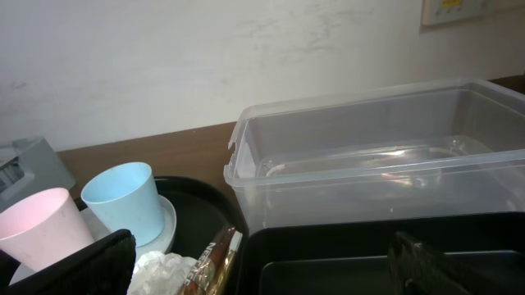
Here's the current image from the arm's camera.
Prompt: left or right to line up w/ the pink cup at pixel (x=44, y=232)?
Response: Left

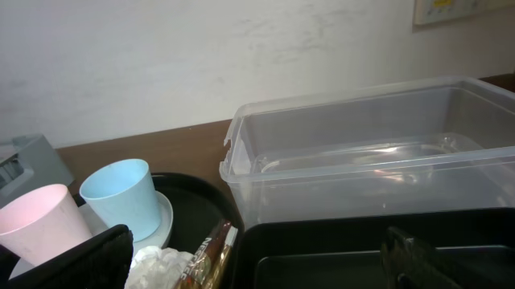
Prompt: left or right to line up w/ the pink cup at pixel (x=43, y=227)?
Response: Left

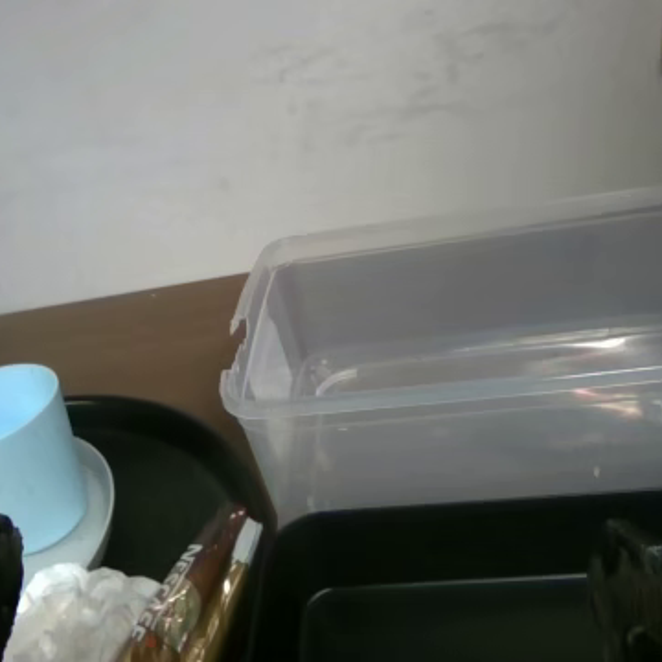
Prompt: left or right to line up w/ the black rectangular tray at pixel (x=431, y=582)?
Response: Right

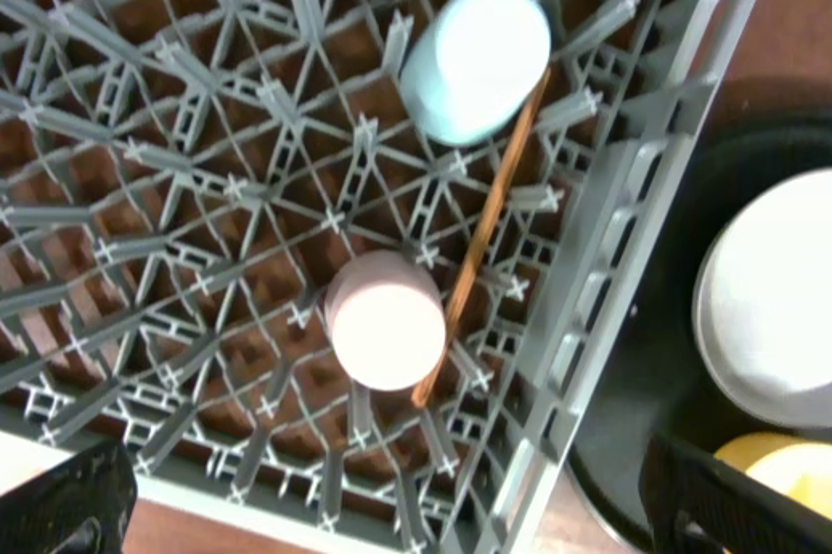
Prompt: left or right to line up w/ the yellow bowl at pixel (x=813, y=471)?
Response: Right

